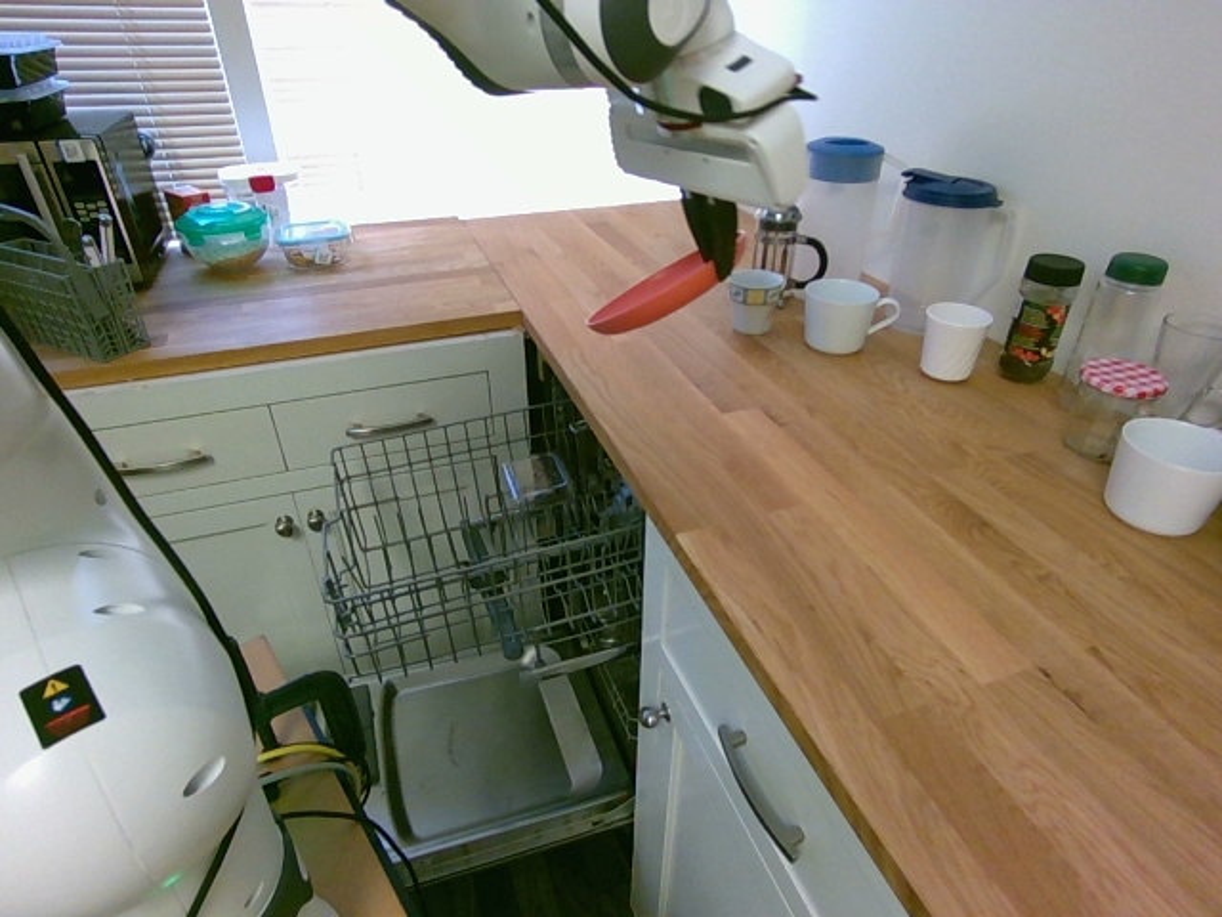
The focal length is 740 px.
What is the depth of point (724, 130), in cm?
57.6
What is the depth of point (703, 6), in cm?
50.0
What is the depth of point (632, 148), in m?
0.68
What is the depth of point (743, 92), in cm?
54.1
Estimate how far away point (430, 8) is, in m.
0.48
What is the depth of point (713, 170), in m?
0.63
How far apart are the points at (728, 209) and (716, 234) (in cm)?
2.5
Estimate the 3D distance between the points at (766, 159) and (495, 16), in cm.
22.1
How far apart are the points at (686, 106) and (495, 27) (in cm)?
15.5
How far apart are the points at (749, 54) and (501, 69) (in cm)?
19.1
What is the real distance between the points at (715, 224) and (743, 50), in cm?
14.9
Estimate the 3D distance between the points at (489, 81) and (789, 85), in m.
0.23
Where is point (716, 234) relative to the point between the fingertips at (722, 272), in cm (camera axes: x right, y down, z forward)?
-1.2, -2.4, -4.7
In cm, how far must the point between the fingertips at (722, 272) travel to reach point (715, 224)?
6.4
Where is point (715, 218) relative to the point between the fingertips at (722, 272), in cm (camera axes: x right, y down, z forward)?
-1.6, -3.4, -5.9
